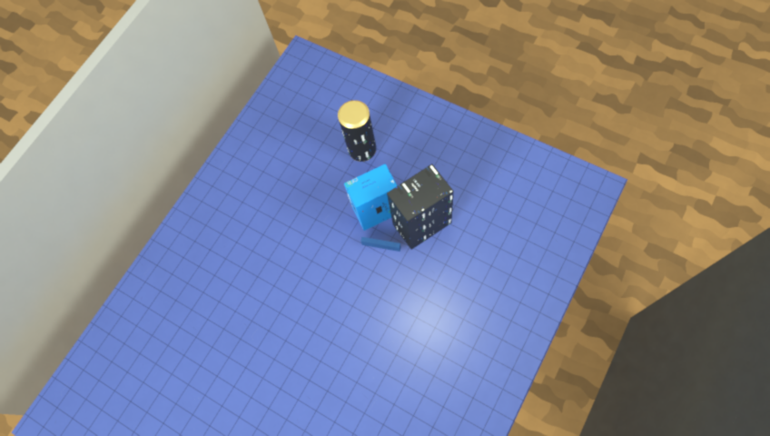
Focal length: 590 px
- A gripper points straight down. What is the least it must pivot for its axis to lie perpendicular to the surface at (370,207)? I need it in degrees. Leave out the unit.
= 90
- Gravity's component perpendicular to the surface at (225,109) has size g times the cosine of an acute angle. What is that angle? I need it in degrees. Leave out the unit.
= 90
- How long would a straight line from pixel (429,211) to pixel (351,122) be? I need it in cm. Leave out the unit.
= 20.1
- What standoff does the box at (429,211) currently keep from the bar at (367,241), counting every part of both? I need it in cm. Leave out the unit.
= 1.2
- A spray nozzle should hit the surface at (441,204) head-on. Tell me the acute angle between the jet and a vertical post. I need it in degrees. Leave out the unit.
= 89
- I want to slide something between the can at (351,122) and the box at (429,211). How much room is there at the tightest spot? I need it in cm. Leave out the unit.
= 13.0
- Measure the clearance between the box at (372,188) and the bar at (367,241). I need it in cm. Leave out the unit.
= 1.8
